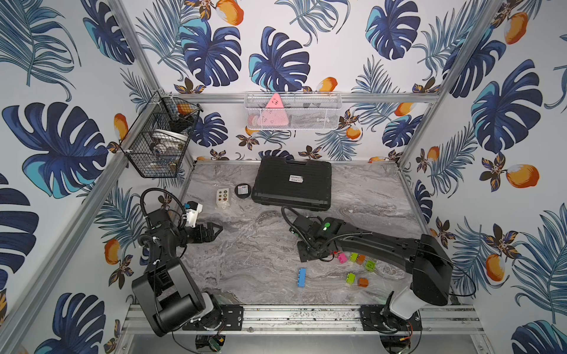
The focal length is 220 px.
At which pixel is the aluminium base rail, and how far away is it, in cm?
(305, 320), 76.4 cm
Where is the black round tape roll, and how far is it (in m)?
(242, 191), 1.090 m
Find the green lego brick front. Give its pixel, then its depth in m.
(350, 278), 0.826 m
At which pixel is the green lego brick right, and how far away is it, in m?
(370, 265), 0.865 m
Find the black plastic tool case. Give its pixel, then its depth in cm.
(276, 178), 106.9 cm
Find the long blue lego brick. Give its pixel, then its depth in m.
(301, 275), 0.828 m
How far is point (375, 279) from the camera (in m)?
0.846
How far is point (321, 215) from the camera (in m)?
1.031
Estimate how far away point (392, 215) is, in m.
1.028
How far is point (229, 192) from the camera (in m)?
1.077
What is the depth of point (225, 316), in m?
0.756
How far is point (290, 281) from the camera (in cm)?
84.3
